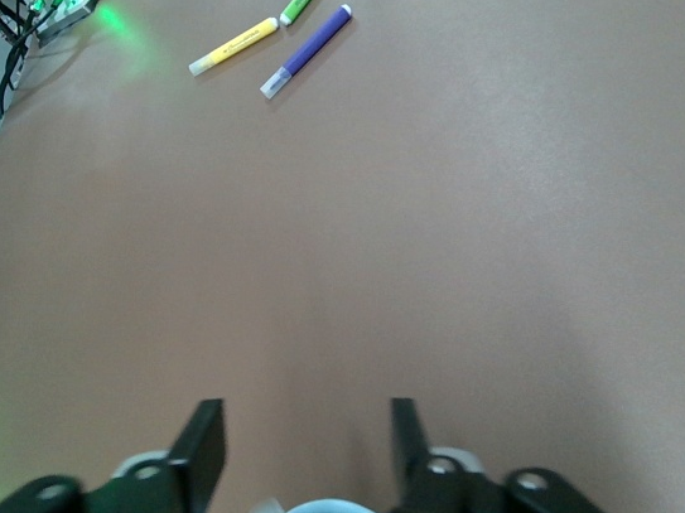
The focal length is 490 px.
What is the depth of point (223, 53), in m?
0.615
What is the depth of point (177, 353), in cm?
42.3
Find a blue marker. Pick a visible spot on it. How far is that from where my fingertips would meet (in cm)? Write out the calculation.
Where the fingertips would meet: pixel (306, 420), depth ≈ 16.4 cm
Blue marker: pixel (342, 14), depth ≈ 52.6 cm
Ahead = object depth − fingertip depth = 52.6 − 16.4 = 36.2 cm
Right of the fingertips ≈ 1.5 cm
Down from the fingertips ≈ -30.7 cm
Total distance = √(ahead² + right² + down²) = √(36.2² + 1.5² + (-30.7)²) = 47.5 cm
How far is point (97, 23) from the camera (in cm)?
91.8
